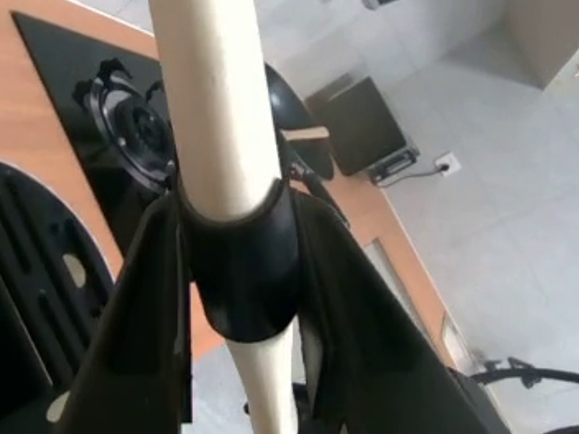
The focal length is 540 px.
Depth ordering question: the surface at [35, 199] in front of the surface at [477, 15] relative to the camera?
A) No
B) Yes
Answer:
B
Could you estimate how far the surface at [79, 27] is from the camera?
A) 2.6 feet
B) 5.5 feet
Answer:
A
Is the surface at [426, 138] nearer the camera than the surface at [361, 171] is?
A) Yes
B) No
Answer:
B
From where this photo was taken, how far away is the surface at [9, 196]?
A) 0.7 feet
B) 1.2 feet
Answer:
A
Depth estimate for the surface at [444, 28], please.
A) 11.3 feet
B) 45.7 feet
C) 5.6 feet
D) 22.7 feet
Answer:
C
